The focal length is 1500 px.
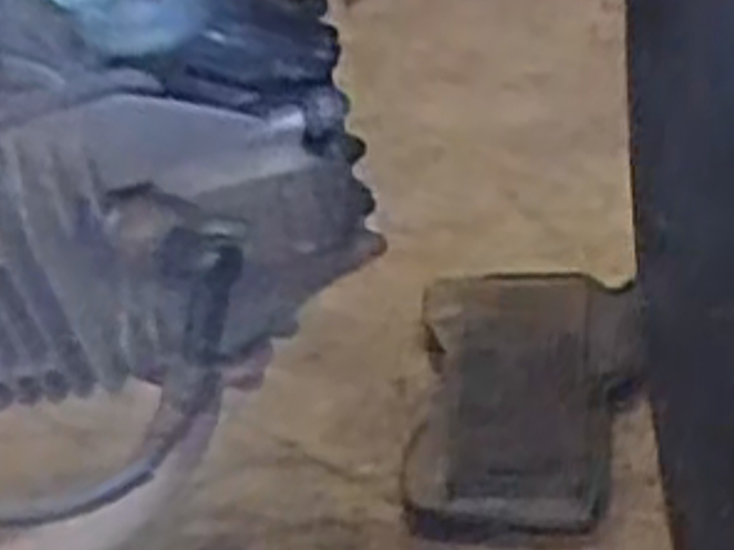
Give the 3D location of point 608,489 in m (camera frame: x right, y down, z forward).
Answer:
(0.144, 0.127, 0.876)

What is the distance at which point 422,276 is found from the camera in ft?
3.519

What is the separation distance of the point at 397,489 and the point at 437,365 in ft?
0.375

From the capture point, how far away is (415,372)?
39.19 inches

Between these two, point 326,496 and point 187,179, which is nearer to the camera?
point 187,179

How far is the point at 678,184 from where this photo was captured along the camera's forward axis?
0.505 metres

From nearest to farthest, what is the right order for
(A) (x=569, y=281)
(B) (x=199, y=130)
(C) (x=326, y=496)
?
(B) (x=199, y=130) → (C) (x=326, y=496) → (A) (x=569, y=281)

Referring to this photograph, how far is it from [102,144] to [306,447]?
0.460m

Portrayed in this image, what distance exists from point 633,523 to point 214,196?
1.413 ft

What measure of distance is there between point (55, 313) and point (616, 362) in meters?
0.486

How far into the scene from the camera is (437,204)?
112.0cm

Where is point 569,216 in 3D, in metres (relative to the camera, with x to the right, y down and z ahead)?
(0.152, -0.044, 1.124)

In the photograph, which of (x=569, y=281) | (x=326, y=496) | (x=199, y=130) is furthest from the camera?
(x=569, y=281)

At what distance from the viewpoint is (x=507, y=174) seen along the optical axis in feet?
3.813

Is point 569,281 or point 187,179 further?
point 569,281

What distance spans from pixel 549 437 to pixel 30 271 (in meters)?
0.452

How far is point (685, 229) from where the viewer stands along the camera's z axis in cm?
53.0

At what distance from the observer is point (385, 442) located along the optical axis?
3.083 ft

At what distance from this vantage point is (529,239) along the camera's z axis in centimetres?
109.2

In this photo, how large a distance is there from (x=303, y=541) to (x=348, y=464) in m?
0.073

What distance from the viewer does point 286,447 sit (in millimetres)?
964

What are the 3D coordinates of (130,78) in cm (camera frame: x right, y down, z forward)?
(-7.7, -6.4, 50.8)

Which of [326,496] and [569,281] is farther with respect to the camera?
[569,281]
